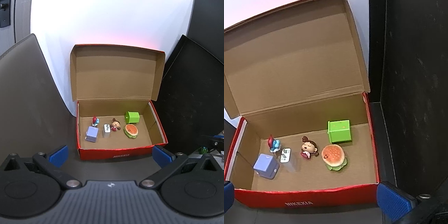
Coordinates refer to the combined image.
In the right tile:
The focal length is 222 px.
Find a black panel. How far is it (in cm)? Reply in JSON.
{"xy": [447, 52], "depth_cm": 17.4}
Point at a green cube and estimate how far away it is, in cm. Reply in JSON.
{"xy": [339, 130], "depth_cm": 48.0}
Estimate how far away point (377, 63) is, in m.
0.45
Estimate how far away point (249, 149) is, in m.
0.53
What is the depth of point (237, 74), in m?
0.48
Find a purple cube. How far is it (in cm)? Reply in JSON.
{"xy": [266, 166], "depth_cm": 49.0}
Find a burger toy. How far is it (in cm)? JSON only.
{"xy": [334, 155], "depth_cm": 46.7}
